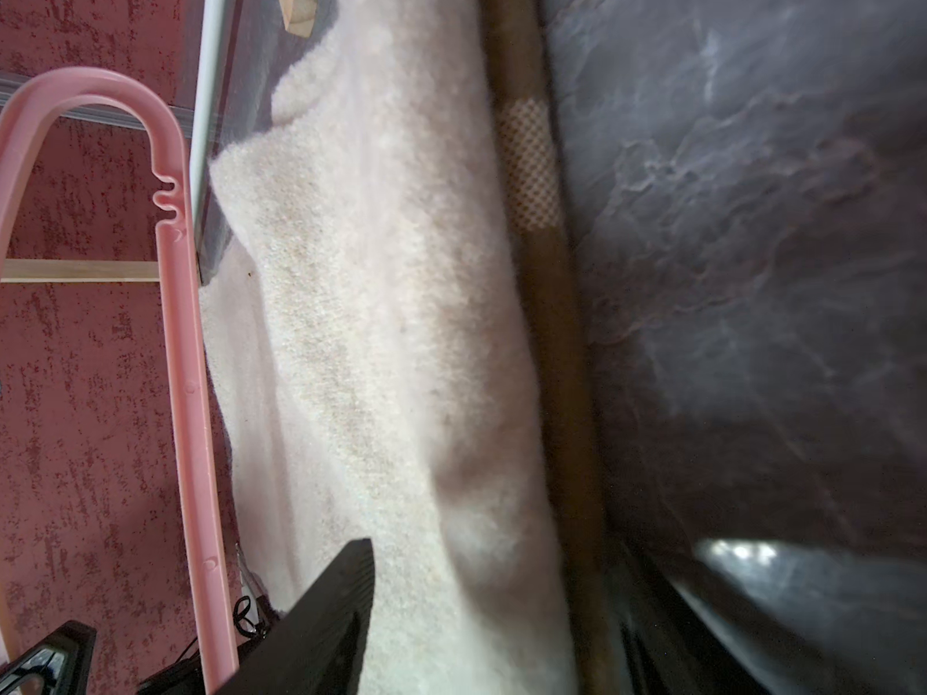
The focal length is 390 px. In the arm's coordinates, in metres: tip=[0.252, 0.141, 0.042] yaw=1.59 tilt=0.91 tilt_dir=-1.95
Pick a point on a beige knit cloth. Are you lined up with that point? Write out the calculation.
Beige knit cloth: at (372, 363)
Going straight down, the gripper lands at: (485, 563)
Gap right in the image: about -0.066 m
Gap up in the image: about 0.035 m
Image right, in the arm's axes = (cos(yaw), sin(yaw)) = (cos(1.59), sin(1.59)) = (-0.019, 1.000)
Image up, in the arm's axes = (-sin(yaw), cos(yaw)) = (-1.000, -0.019)
Move = gap right * image right + gap up * image up = -0.066 * (-0.019, 1.000) + 0.035 * (-1.000, -0.019) = (-0.034, -0.067) m
New position = tip + move = (0.252, 0.141) + (-0.034, -0.067) = (0.218, 0.074) m
Length of the move = sqrt((-0.034)^2 + (-0.067)^2) = 0.075 m
Lined up (within 0.02 m)? 0.075 >= 0.02, so no
